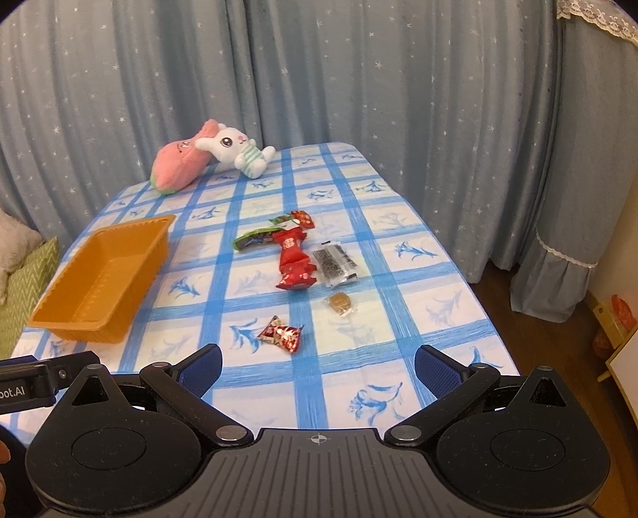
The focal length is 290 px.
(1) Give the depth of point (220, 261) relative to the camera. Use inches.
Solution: 18.6
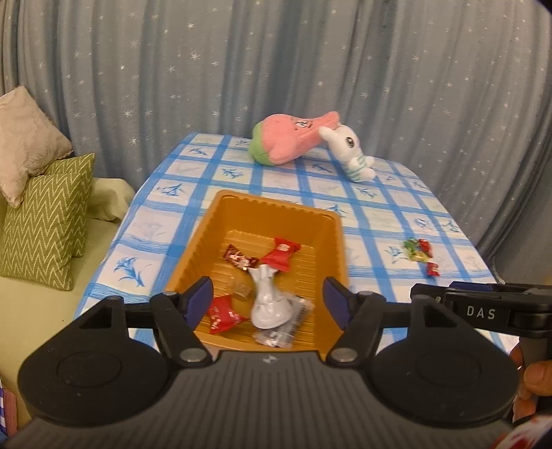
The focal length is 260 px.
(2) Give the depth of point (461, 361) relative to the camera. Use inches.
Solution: 1.8
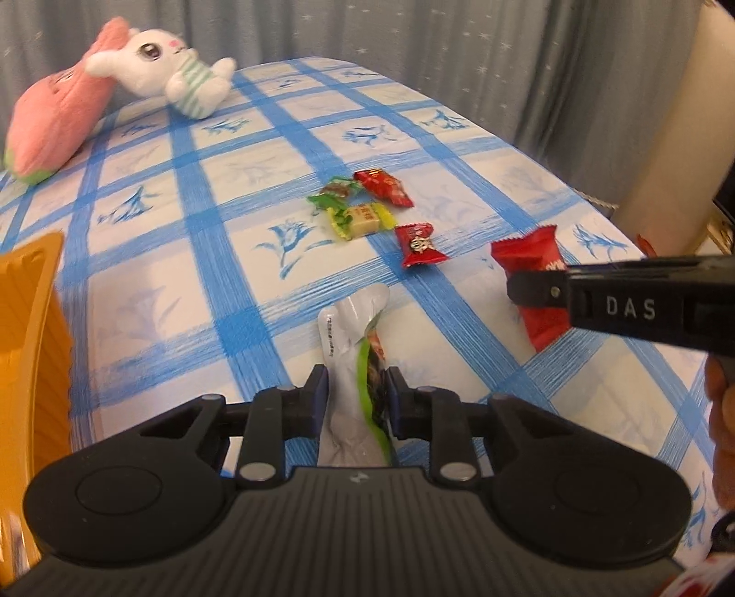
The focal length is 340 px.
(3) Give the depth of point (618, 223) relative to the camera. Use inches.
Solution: 44.3
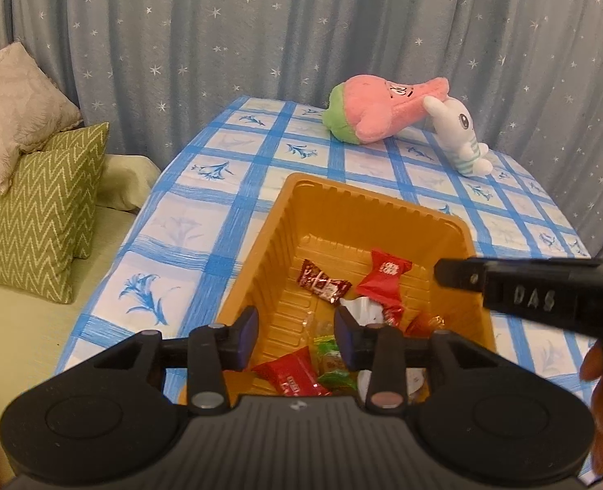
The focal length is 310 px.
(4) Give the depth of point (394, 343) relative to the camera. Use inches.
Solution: 3.5
